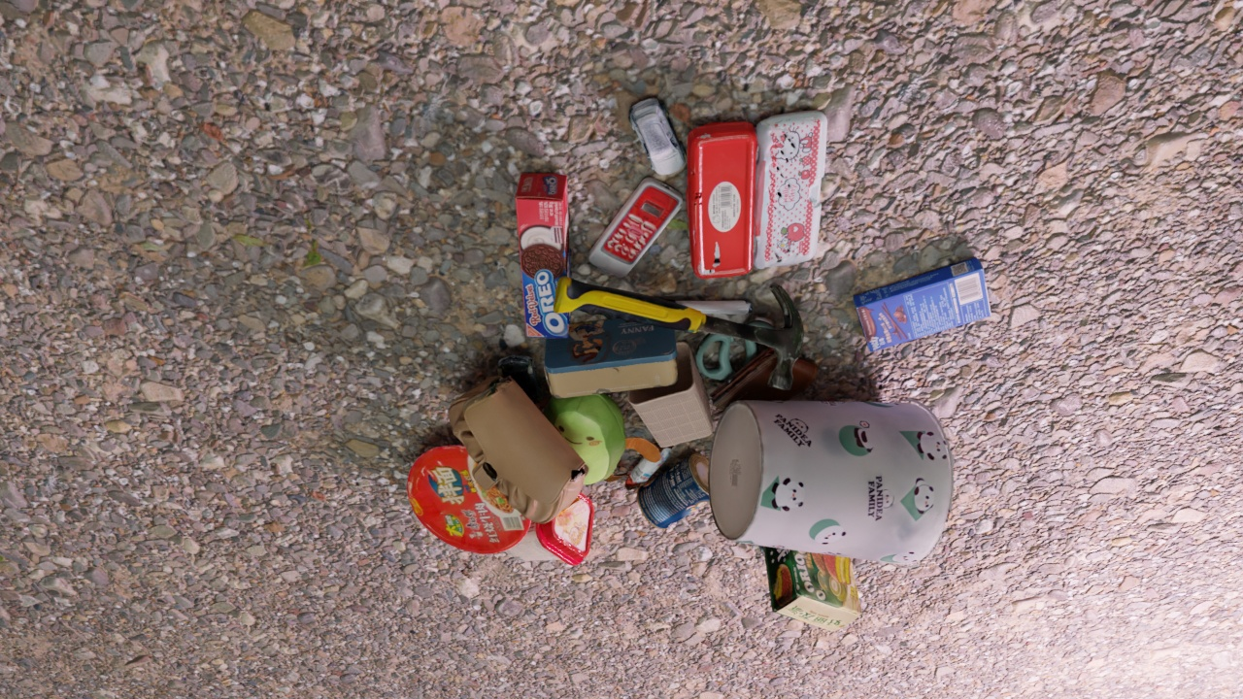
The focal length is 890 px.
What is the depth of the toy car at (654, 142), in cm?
96.5
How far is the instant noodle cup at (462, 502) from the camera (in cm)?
130.9
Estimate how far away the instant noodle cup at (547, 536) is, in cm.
136.7
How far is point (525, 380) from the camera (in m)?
1.19
